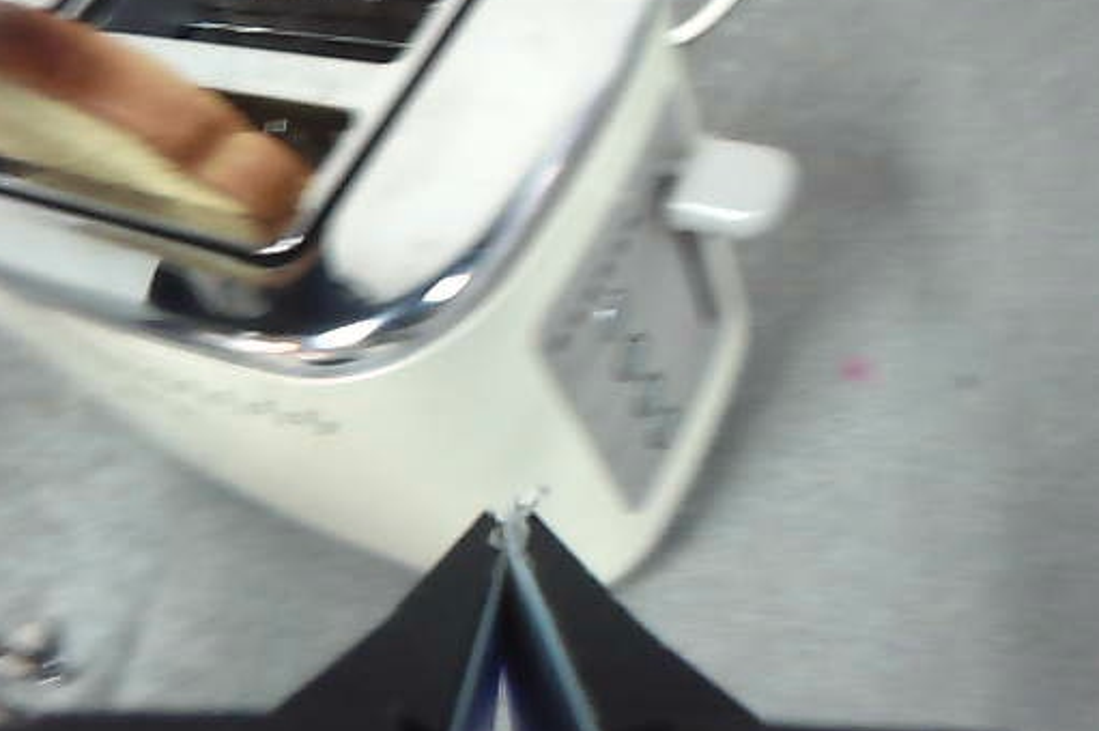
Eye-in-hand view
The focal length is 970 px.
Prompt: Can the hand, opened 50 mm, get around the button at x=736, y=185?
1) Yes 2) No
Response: 1)

